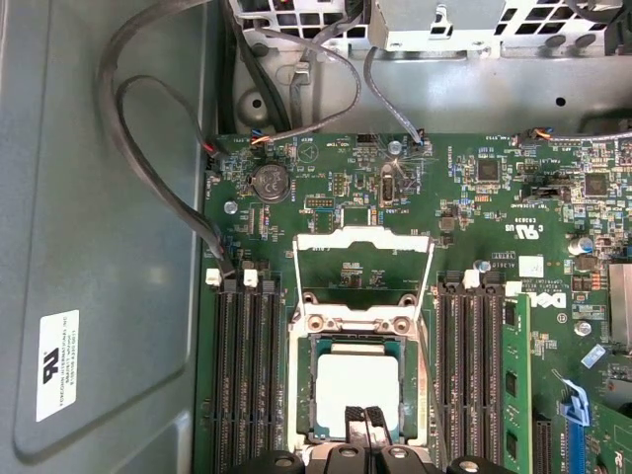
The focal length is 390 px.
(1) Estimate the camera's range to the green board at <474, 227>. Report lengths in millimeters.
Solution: Looks like 218 mm.
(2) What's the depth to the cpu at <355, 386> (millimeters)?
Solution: 206 mm, roughly.
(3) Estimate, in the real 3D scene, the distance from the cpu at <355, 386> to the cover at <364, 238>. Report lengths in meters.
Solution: Roughly 0.087 m in a straight line.
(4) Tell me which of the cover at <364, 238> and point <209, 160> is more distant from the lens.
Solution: Point <209, 160> sits farther back.
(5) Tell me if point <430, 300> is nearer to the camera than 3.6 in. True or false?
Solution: false
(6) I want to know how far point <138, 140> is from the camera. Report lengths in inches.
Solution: Point <138, 140> sits about 6.4 in away.
